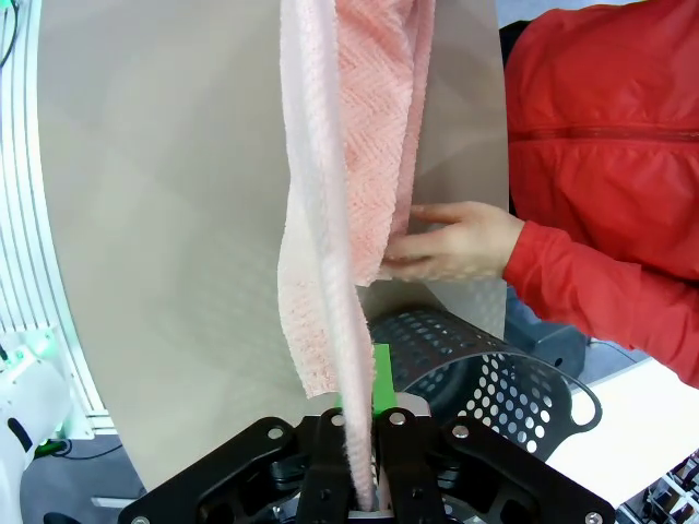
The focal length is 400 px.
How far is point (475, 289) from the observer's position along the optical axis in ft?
1.753

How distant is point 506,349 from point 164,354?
16.04 inches

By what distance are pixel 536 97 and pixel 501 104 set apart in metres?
0.051

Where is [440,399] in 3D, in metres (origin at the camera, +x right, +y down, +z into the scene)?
(0.135, 0.195, 0.563)

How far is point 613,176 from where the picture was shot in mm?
343

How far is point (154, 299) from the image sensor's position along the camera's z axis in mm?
447

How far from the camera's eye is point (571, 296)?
1.173 feet

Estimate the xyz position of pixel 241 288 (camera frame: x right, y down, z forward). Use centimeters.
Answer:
(-13.2, 2.4, 46.7)

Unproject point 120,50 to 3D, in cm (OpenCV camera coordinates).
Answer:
(-26.9, -25.6, 35.7)

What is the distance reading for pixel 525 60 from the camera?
1.463 ft

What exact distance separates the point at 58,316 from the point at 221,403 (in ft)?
1.152

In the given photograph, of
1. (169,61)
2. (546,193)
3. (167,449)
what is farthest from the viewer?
(167,449)

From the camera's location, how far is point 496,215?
15.41 inches

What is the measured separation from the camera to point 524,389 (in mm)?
431

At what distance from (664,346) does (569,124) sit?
271 millimetres

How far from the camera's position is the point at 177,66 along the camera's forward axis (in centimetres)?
38.0

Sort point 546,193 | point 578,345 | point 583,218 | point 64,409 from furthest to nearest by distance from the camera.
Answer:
point 578,345
point 64,409
point 546,193
point 583,218

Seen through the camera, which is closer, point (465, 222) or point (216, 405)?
point (465, 222)

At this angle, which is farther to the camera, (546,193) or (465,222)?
(546,193)

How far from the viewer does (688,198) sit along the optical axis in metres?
0.269

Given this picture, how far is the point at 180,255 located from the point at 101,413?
439 millimetres

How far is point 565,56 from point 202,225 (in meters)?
0.476

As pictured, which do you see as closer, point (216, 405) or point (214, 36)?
point (214, 36)
